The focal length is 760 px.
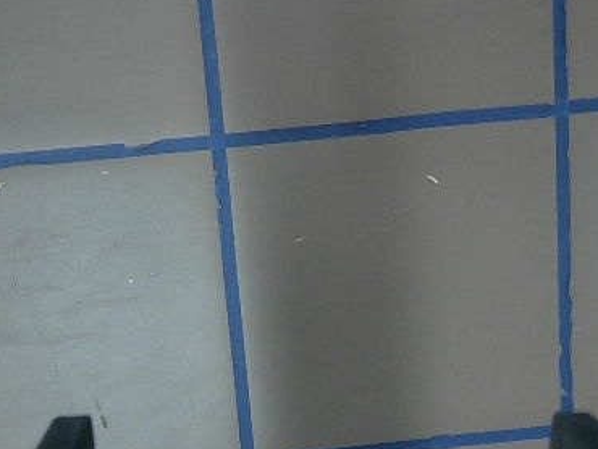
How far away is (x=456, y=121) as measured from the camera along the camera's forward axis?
1.743ft

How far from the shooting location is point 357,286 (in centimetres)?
54.2

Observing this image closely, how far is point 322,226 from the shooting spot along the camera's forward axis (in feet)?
1.751

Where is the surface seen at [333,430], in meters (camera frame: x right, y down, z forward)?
(0.026, 0.152, 0.557)

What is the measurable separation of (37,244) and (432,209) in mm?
277

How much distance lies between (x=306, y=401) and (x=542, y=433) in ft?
0.592

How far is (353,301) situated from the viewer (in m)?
0.544

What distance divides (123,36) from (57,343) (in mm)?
219

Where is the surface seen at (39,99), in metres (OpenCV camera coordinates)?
(-0.175, -0.084, 0.504)

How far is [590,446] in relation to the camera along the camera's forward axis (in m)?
0.128

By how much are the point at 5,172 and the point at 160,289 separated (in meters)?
0.133

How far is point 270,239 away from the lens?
53.2cm

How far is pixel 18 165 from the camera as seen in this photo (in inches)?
20.06

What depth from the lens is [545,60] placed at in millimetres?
530

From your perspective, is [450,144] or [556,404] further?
[556,404]

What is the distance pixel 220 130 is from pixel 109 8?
0.354ft

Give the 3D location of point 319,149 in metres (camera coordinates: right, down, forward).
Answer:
(0.014, -0.052, 0.526)

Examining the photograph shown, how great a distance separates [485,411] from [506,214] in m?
0.148

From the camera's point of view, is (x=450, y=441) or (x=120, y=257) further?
(x=450, y=441)

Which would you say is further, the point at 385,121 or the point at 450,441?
the point at 450,441

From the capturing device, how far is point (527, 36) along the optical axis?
20.75 inches
